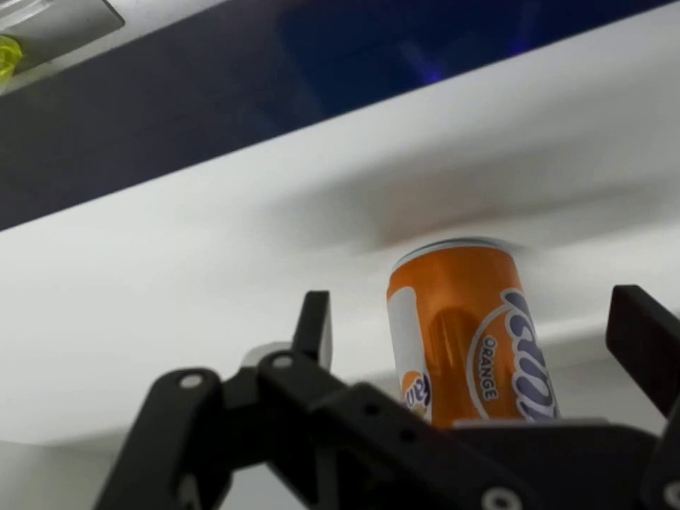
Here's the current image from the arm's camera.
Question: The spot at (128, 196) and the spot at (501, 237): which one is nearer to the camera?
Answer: I'd say the spot at (128, 196).

